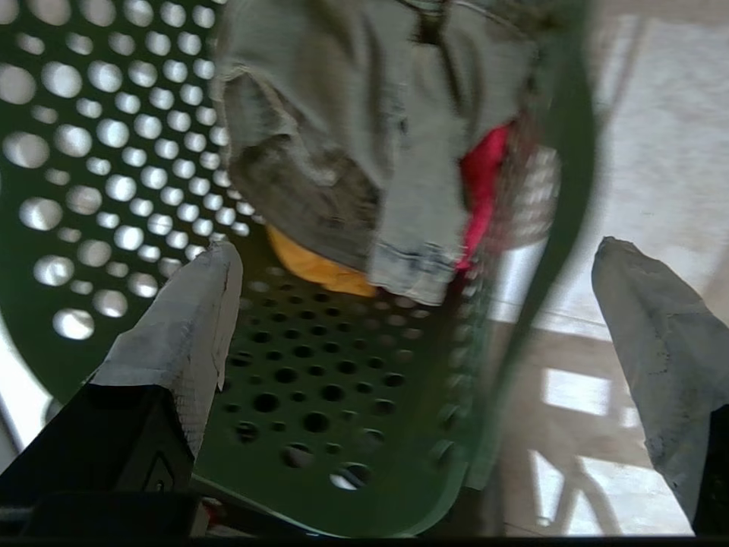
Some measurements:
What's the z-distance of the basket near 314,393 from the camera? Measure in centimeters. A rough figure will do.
Estimated at 37 centimetres.
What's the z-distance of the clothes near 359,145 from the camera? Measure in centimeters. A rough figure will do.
Estimated at 37 centimetres.
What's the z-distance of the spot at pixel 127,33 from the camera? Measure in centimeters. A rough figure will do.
Estimated at 33 centimetres.
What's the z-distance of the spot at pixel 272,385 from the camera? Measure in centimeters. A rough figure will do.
Estimated at 37 centimetres.
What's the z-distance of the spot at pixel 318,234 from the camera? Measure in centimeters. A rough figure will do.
Estimated at 44 centimetres.
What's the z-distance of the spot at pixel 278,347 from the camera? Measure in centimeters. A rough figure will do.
Estimated at 40 centimetres.
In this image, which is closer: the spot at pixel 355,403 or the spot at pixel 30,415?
Closer: the spot at pixel 355,403
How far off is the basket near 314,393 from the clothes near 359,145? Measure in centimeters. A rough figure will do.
Best guess: 19 centimetres.
